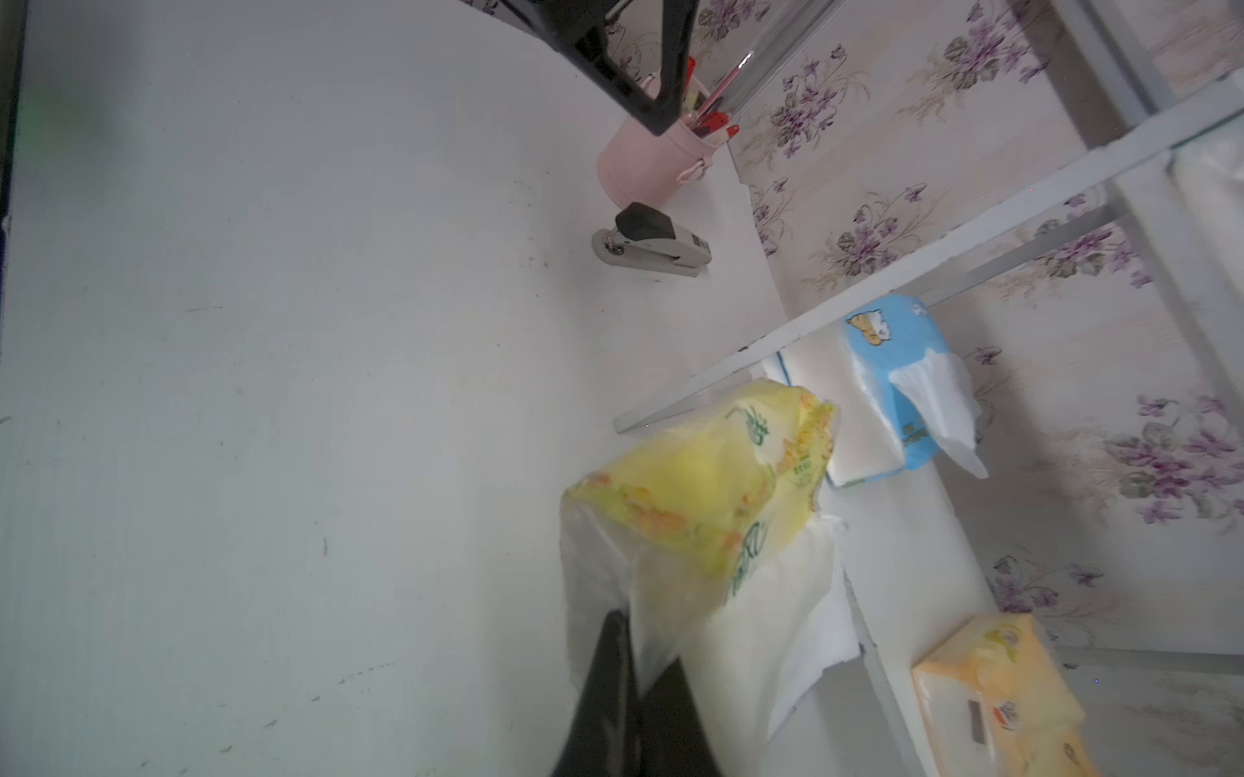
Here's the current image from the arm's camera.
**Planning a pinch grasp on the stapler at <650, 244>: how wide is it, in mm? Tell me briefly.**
Looks like 66 mm.

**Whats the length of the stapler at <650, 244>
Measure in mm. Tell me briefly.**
Approximately 131 mm.

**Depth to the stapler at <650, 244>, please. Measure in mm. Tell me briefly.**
Somewhere near 461 mm.

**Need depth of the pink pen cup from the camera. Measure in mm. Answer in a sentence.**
It's roughly 465 mm from the lens.

